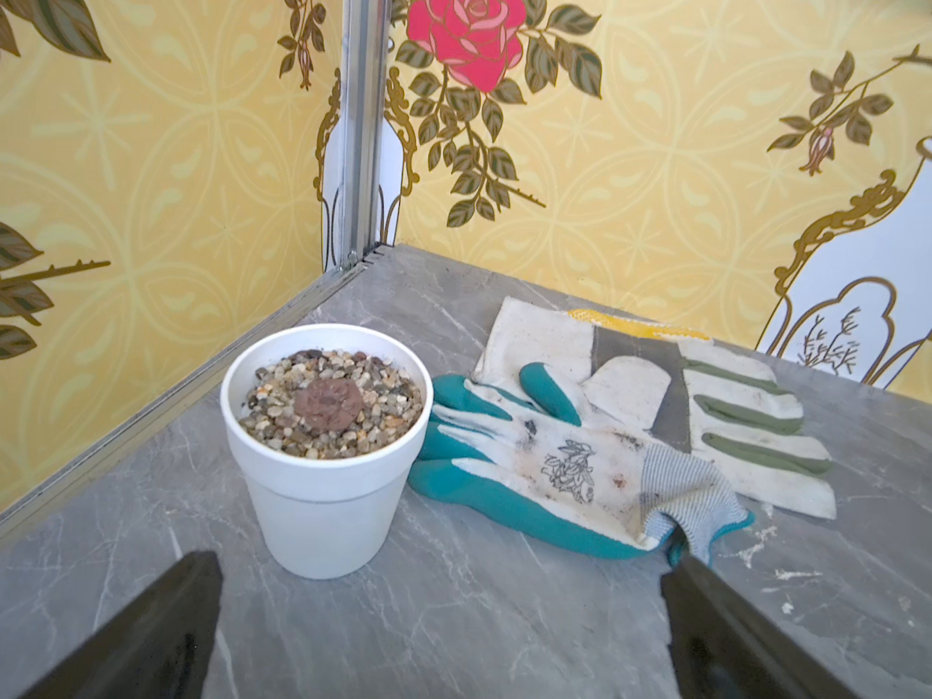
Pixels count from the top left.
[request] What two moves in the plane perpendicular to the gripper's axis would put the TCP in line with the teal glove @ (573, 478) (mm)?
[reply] right: 87, down: 121
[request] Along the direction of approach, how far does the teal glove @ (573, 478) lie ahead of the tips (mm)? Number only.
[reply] 148
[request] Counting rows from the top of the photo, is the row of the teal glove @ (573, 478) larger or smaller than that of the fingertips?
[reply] smaller
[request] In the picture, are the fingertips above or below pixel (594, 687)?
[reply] above
